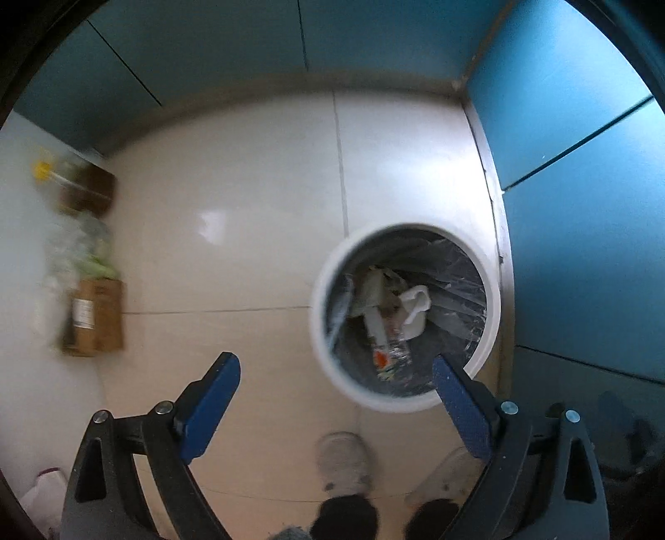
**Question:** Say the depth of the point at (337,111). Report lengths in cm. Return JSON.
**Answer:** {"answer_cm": 47.9}

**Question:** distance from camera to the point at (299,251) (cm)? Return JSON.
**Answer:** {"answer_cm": 45.6}

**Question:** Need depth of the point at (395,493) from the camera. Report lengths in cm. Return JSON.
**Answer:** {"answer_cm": 42.0}

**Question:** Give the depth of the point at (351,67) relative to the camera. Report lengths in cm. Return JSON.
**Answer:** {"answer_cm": 41.5}

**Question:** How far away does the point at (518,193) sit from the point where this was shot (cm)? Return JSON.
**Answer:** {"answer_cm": 42.0}

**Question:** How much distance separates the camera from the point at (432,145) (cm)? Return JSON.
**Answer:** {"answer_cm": 48.0}

